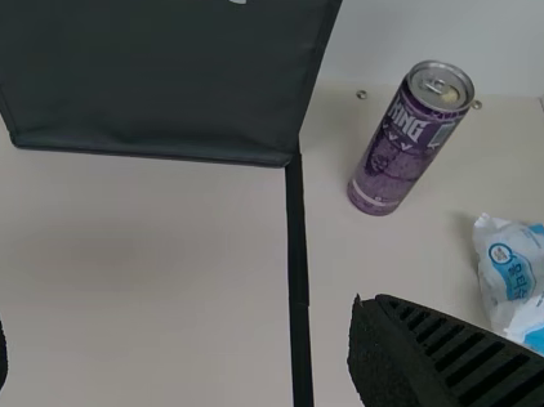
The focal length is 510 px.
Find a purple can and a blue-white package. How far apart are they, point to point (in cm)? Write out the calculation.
Purple can: at (435, 95), depth ≈ 39.9 cm
Blue-white package: at (535, 308), depth ≈ 43.1 cm
Difference in the image plane ≈ 19.8 cm
Depth difference = 43.1 − 39.9 = 3.2 cm
Distance = √(difference in the image plane² + depth difference²) = √(19.8² + 3.2²) = 20.1 cm
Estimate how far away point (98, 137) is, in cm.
51.6
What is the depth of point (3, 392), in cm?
42.2
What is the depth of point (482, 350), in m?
0.09
